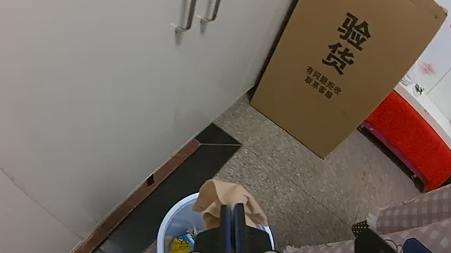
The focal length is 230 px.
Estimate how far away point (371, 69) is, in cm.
65.9
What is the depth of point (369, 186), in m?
1.025
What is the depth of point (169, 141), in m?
0.661
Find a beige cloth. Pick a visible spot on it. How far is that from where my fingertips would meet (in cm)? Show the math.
Where the fingertips would meet: at (228, 214), depth ≈ 13.1 cm
Beige cloth: at (215, 193), depth ≈ 13.6 cm
Forward = object depth - fingertip depth = 13.6 - 13.1 = 0.5 cm
Right of the fingertips ≈ -0.8 cm
Down from the fingertips ≈ -1.1 cm
Straight-line distance = sqrt(forward^2 + right^2 + down^2) = sqrt(0.5^2 + (-0.8)^2 + (-1.1)^2) = 1.4 cm
